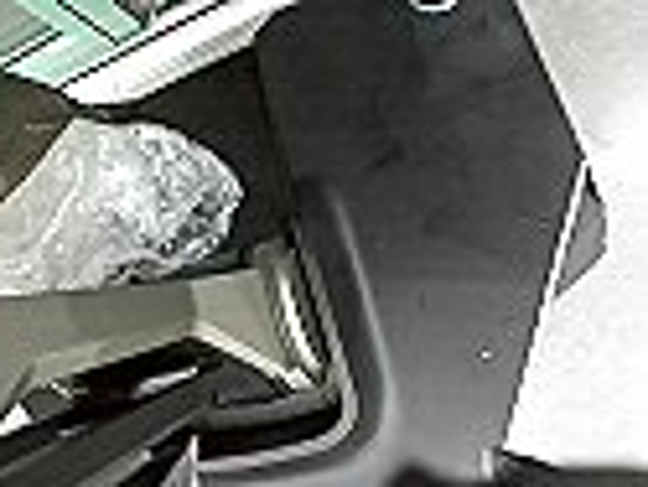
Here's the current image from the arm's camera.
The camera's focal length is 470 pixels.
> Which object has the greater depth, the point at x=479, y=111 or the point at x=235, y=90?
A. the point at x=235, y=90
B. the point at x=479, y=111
A
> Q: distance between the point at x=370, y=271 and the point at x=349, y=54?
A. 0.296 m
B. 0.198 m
B
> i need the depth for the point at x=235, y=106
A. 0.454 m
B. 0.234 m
A
